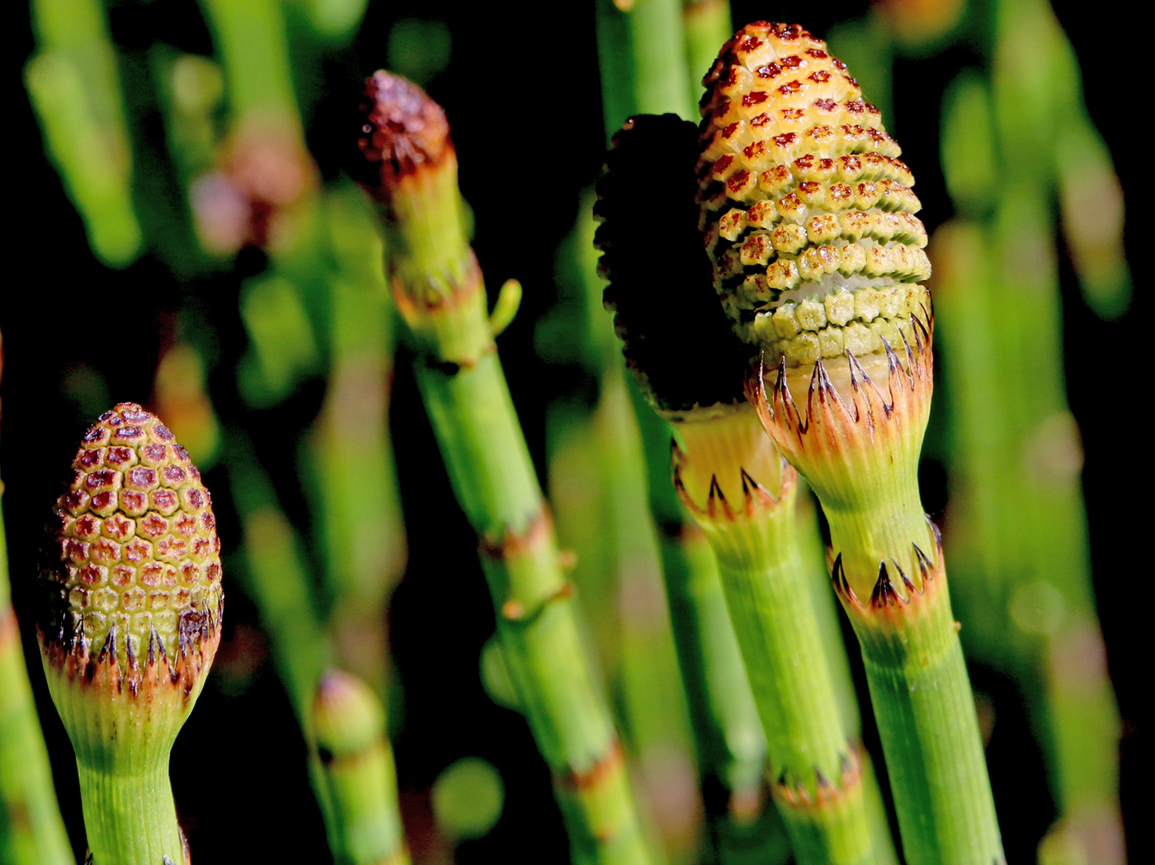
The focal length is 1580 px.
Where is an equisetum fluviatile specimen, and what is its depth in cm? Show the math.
Pixel: (492, 464)
Edge pixels: (383, 72), (614, 862)
Span in the image = sqrt((614 - 383)**2 + (862 - 72)**2) = 823 px
Real span ~ 5.3 cm
Depth = focal length * real span / span in the image = 1580 * 5.3 / 823 = 10.2 cm
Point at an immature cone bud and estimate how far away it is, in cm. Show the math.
Pixel: (806, 204)
Edge pixels: (753, 25), (852, 354)
Span in the image = sqrt((852 - 753)**2 + (354 - 25)**2) = 344 px
Real span ~ 1.7 cm
Depth = focal length * real span / span in the image = 1580 * 1.7 / 344 = 7.8 cm
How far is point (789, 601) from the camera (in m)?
0.09
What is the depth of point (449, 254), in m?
0.10
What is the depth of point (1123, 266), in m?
0.14
